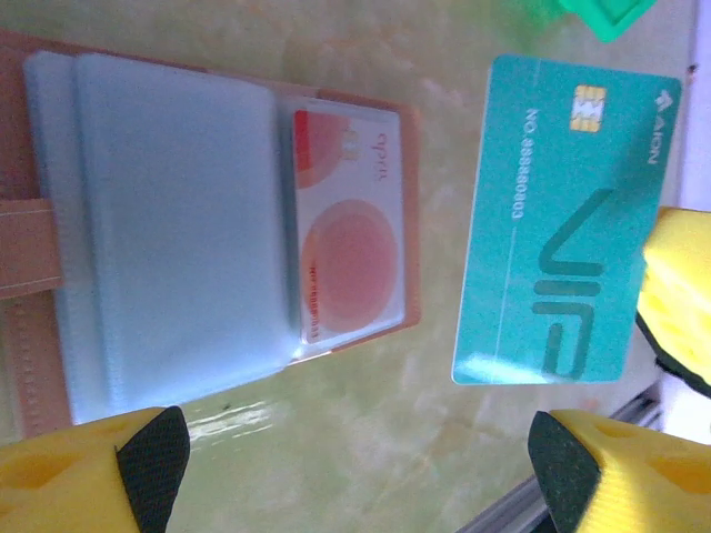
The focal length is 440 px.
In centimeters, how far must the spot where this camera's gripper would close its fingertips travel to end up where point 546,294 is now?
6.0

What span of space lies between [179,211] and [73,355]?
0.150 ft

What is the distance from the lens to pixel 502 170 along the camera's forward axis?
113mm

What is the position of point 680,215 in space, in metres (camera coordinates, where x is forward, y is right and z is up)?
(0.117, 0.088, 0.014)

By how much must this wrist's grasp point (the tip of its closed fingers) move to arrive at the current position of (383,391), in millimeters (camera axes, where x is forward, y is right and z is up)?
(116, 13, -31)

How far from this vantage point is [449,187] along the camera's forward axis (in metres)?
0.235

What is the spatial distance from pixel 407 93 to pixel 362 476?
182mm

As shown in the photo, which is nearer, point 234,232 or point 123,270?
point 123,270

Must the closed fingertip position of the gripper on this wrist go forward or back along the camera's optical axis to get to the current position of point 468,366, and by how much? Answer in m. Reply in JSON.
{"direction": "forward", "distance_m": 0.026}

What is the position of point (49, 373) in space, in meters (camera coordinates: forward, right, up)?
(0.115, -0.082, -0.029)

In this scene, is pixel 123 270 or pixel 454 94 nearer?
pixel 123 270

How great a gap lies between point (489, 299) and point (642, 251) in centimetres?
4.5

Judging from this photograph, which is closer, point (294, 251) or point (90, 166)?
point (90, 166)

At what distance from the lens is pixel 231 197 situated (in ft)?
0.440

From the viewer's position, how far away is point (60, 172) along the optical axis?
0.103 m

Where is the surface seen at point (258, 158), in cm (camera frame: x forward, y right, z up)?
(14.0, -3.1, 3.5)

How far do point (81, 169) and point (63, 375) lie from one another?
5.5cm

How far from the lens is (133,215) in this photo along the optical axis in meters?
0.114

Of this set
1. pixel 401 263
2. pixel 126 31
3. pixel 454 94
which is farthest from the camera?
pixel 454 94

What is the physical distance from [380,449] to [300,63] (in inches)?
6.92

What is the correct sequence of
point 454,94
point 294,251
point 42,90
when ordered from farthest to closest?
point 454,94 > point 294,251 > point 42,90

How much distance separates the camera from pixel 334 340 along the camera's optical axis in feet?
0.567

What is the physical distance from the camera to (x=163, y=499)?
8.4 cm

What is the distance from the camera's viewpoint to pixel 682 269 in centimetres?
11.5

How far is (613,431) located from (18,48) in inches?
6.16

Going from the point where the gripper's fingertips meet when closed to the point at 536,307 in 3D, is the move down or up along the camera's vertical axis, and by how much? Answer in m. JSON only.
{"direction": "up", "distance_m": 0.019}

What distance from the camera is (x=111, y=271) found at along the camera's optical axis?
0.112 metres
